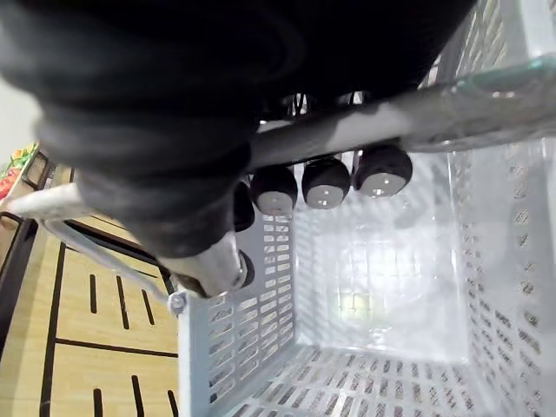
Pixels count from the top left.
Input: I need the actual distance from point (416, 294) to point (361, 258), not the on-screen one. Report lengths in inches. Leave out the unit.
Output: 2.7
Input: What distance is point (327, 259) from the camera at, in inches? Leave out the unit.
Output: 13.4
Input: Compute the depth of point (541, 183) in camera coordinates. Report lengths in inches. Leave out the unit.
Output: 3.9
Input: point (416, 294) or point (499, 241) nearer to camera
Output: point (499, 241)
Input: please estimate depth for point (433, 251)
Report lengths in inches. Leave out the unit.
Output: 11.3
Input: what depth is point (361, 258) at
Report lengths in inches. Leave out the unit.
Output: 12.7
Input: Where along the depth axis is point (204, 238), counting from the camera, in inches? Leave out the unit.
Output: 2.7
